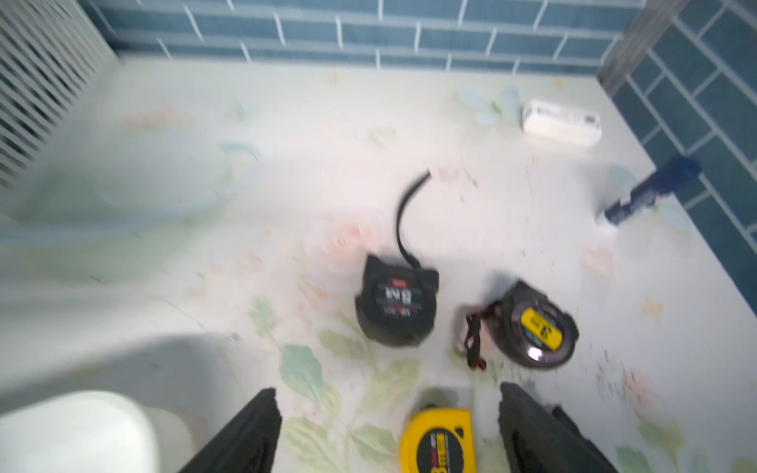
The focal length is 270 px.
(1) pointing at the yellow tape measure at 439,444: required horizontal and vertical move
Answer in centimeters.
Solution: right 3.8 / down 11.0
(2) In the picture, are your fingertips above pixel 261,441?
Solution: yes
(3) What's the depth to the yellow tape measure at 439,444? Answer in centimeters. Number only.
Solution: 18.5
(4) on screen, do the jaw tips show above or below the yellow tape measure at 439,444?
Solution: above
